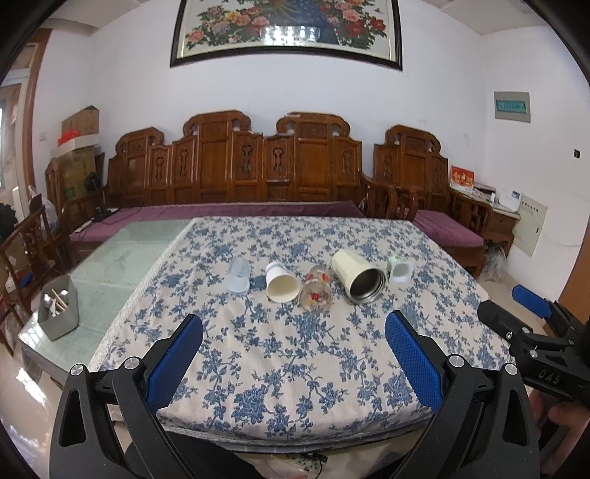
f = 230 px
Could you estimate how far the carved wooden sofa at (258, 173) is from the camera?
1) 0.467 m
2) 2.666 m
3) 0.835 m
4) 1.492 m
4)
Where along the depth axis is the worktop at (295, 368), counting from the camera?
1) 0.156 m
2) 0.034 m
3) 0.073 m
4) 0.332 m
4)
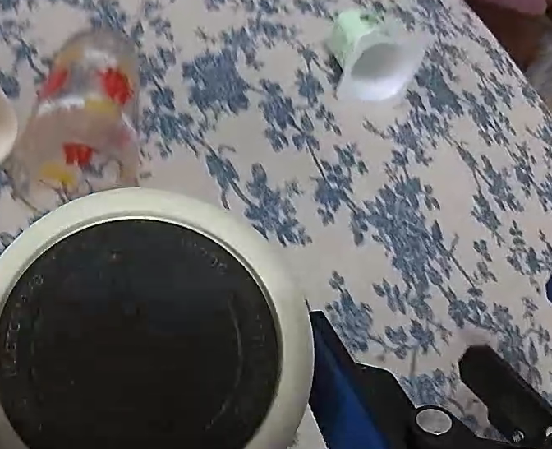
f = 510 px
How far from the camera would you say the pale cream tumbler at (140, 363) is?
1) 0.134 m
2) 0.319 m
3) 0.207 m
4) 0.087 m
4)
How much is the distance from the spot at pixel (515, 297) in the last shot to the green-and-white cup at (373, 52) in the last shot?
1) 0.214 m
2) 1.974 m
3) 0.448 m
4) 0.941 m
1)
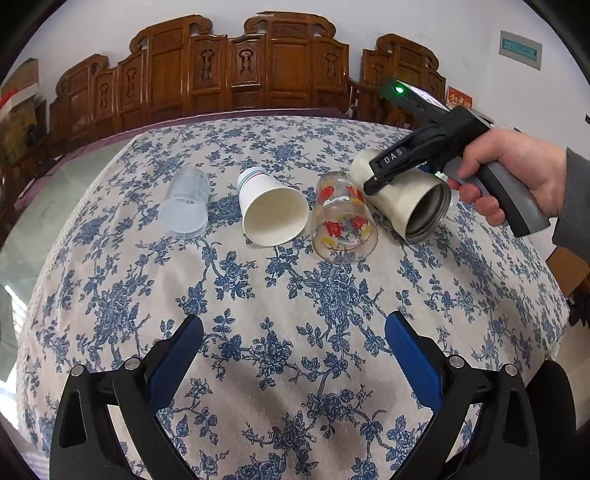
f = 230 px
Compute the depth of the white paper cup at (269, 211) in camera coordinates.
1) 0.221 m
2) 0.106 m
1)
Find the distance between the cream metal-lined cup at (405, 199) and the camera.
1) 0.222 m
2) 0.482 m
1)
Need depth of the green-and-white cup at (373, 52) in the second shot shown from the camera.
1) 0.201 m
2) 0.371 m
2)
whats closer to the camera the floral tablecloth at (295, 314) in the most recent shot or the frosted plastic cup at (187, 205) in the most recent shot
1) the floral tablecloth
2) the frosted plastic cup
1)
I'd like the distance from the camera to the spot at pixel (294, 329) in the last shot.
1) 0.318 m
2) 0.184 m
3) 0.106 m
2)
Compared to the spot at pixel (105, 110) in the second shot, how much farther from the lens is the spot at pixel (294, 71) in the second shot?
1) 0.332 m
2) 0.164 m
2)
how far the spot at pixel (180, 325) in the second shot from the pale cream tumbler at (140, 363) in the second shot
0.011 m
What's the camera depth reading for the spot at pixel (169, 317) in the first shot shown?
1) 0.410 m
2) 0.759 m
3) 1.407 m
1)
